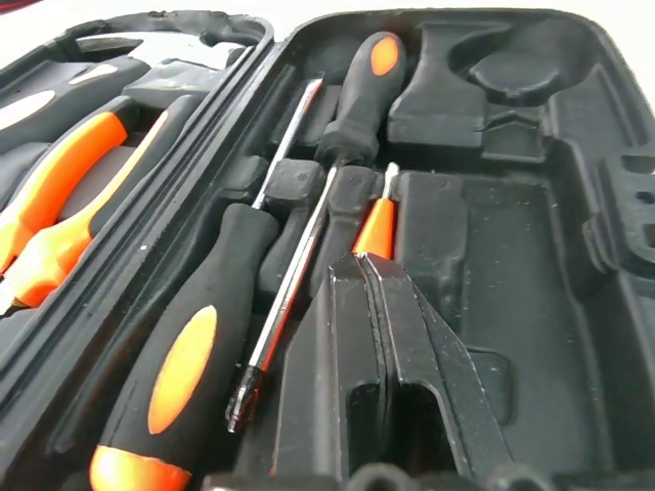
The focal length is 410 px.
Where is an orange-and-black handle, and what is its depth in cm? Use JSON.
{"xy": [35, 209], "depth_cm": 14.1}
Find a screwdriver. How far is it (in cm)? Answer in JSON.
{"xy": [376, 72], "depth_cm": 17.0}
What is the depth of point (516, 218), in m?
0.14
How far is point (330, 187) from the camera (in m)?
0.14
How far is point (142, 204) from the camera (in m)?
0.13
